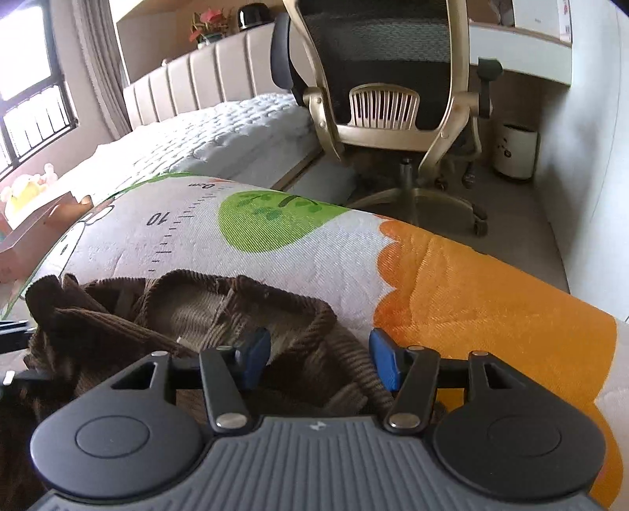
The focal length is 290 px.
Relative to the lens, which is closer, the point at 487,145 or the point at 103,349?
the point at 103,349

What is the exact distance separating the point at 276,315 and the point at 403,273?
80 millimetres

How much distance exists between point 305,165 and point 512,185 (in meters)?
1.119

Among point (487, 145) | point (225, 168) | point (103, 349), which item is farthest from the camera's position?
point (487, 145)

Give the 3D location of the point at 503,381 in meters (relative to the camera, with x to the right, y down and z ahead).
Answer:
(0.054, 0.034, 0.069)

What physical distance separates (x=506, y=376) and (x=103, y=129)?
2.957 meters

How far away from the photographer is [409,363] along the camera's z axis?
8.9 cm

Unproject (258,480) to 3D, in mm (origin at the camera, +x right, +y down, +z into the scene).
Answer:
(-10, 37, 40)

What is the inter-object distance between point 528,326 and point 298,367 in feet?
0.409

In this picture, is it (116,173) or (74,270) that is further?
(116,173)

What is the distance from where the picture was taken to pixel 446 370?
8.2 cm

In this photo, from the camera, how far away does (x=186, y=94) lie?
124.1cm

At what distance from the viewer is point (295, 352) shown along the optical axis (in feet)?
0.419

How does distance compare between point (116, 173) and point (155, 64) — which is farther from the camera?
point (155, 64)

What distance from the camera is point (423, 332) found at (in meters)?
0.142

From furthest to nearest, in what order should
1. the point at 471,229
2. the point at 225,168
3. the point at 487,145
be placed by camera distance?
1. the point at 487,145
2. the point at 471,229
3. the point at 225,168

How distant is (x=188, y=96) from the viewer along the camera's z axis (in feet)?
4.070

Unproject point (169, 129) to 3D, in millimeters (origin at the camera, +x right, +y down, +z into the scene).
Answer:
(-566, -525, 946)

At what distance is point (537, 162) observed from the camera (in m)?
1.113

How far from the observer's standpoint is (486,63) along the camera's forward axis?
0.564 metres

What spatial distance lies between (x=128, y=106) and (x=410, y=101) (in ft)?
6.045

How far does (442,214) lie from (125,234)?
1.106 m

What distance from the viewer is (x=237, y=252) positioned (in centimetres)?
21.1
